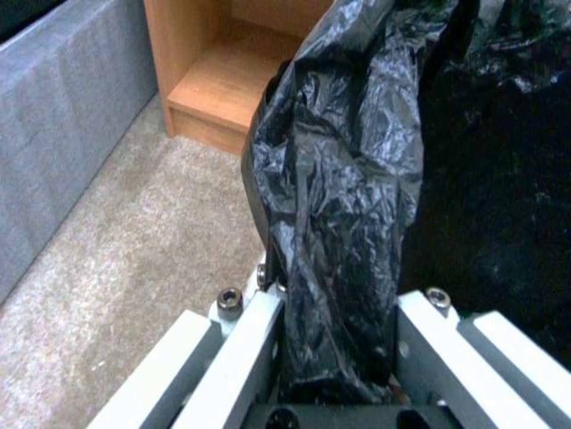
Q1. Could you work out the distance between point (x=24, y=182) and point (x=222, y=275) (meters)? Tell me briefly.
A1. Close to 0.272 m.

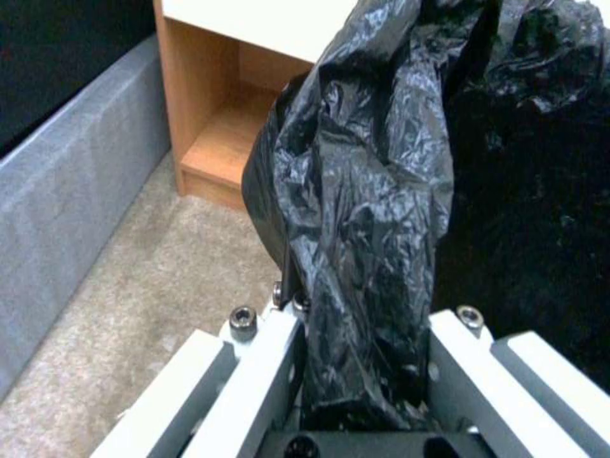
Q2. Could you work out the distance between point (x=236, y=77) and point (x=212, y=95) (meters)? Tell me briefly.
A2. Close to 0.136 m.

